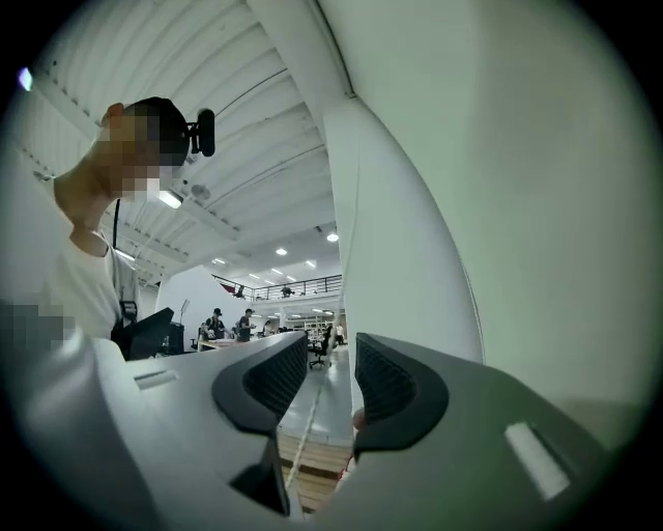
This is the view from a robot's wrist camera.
- what is the distance from camera to the point at (195, 291) minus the distance to the point at (351, 161)
No need to be exact.
- 3.1 metres
- In this picture, how far from the camera is the point at (197, 219)? No need to be exact.
- 1.6 metres
- What's the depth to the point at (319, 185)? No need to be exact.
- 1.6 metres
- Work out how far the point at (255, 162) is from the camera's viewpoint. No need to be exact.
- 1.3 metres
- Say the depth of the point at (327, 186). No need to be exact.
- 1.6 metres
- Can you estimate how far the point at (255, 162) is from the point at (320, 220)? No need to be exact.
- 0.9 metres
